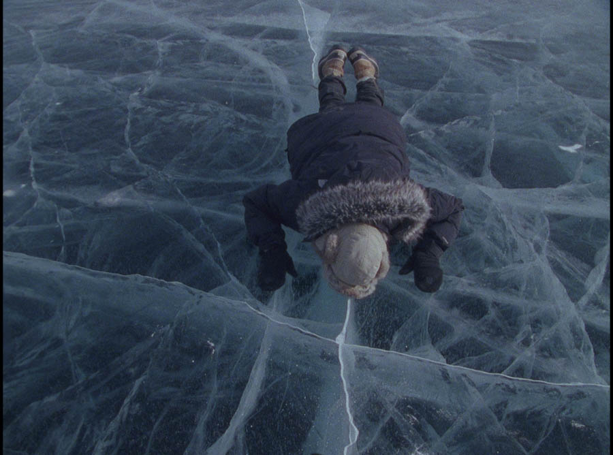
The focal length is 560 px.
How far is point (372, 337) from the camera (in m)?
2.106
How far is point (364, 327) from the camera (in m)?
2.129
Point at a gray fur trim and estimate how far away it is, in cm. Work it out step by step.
Location: (367, 208)
Edges: (296, 210), (428, 205)
Apparent size = sqrt((428 - 296)^2 + (210 - 205)^2) = 132 px
Actual size: about 46.9 cm
Distance = focal length * actual size / apparent size = 560 * 46.9 / 132 = 199.0 cm
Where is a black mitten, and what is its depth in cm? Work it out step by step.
Location: (425, 269)
Edges: (420, 249), (430, 291)
Apparent size = sqrt((430 - 420)^2 + (291 - 249)^2) = 43 px
Actual size: about 16.7 cm
Distance = focal length * actual size / apparent size = 560 * 16.7 / 43 = 217.5 cm
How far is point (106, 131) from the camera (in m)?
2.835
